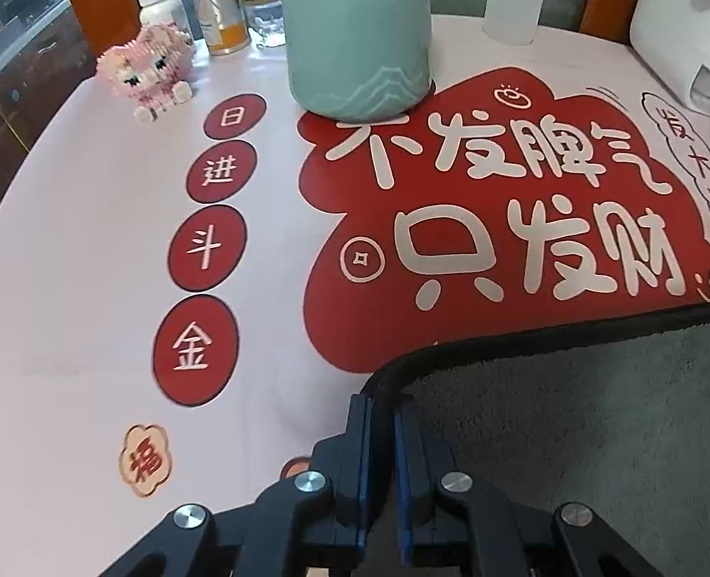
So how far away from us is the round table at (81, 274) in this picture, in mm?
231 mm
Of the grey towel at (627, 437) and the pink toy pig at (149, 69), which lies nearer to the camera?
the grey towel
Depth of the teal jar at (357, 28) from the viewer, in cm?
20.3 cm
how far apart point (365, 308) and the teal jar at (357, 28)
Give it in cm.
17.3 cm
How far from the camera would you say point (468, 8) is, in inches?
16.1 in
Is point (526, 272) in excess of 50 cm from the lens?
no
